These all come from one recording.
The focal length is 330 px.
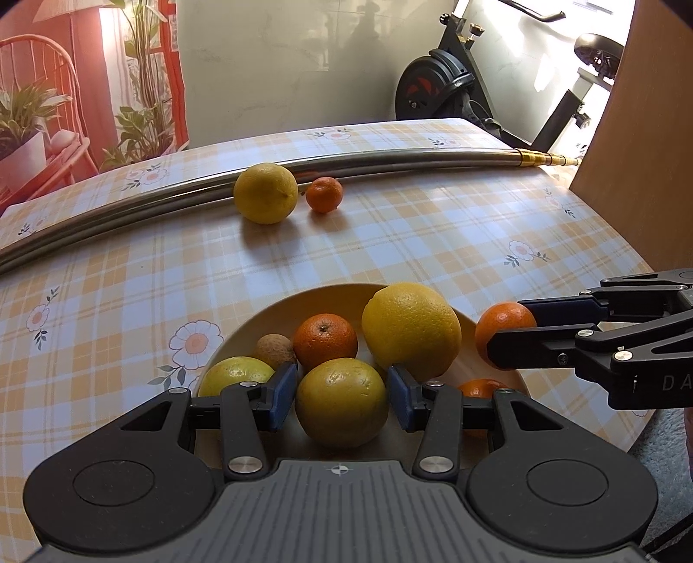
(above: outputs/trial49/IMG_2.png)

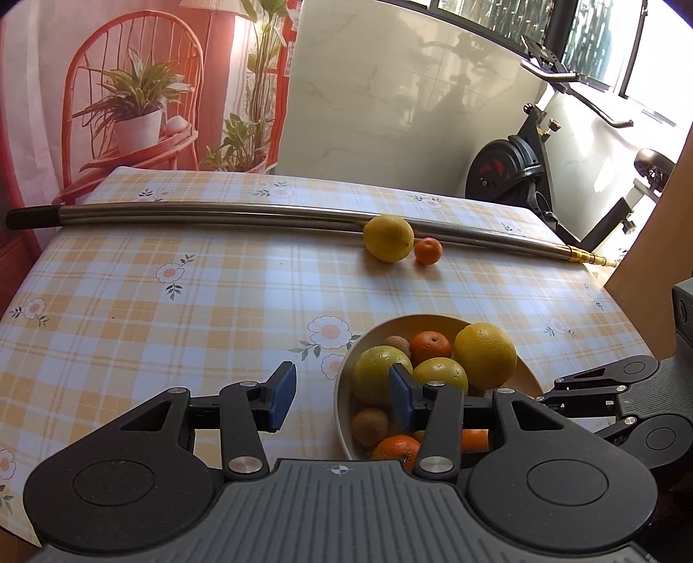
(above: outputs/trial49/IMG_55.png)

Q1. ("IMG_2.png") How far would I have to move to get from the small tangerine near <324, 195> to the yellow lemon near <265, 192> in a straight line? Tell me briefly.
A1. Approximately 5.9 centimetres.

